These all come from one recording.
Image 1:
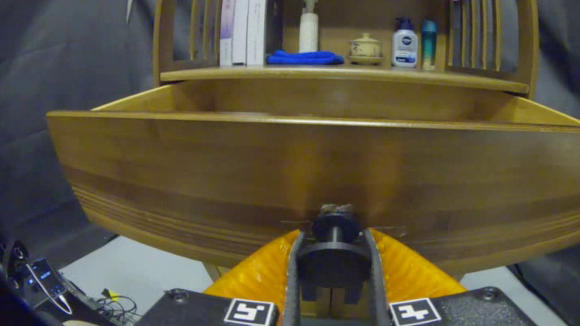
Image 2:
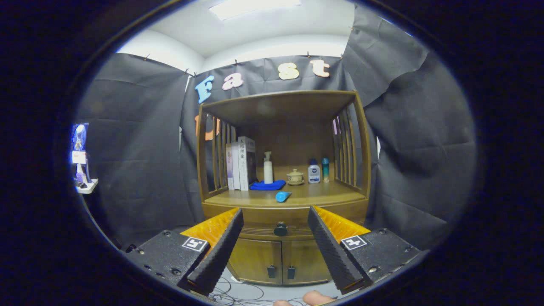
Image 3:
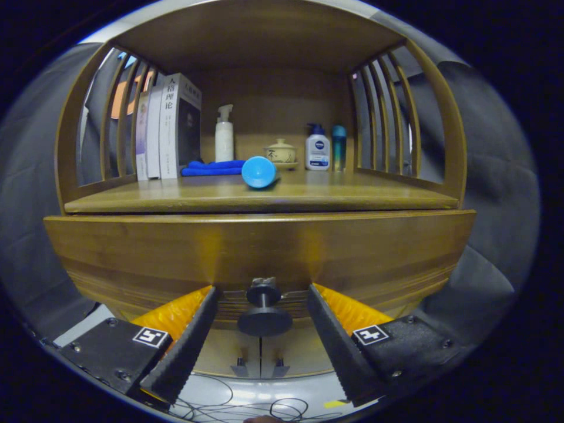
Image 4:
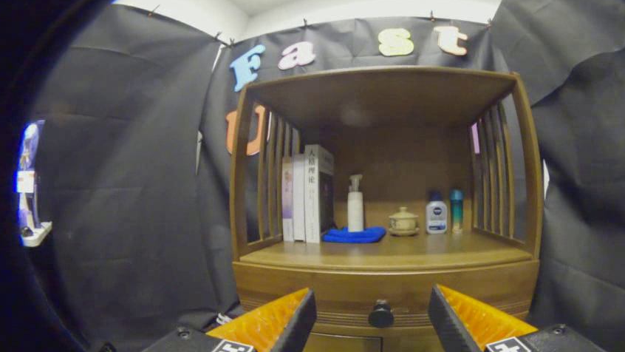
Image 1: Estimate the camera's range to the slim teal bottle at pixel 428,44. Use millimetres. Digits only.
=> 502
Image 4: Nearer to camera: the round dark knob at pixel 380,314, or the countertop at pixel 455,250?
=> round dark knob
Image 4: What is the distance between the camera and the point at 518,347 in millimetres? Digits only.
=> 36
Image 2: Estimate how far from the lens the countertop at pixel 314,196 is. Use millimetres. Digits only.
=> 440
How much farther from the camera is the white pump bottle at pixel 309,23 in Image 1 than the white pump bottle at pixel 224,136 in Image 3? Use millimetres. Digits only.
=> 120
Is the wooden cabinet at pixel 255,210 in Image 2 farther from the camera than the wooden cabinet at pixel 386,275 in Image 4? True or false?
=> True
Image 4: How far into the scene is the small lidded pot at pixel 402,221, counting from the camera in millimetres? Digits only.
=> 578
